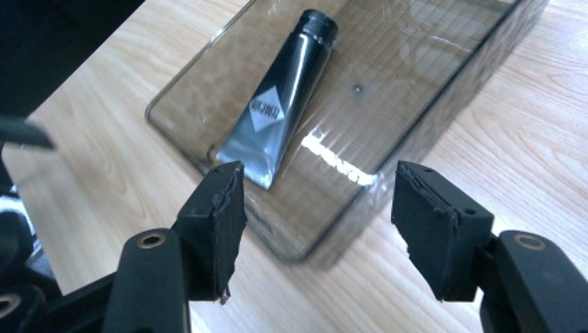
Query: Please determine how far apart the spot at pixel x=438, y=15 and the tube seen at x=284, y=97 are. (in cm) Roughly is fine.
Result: 15cm
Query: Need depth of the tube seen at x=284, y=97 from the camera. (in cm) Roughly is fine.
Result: 24cm
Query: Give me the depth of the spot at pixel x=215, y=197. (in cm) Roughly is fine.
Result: 8cm
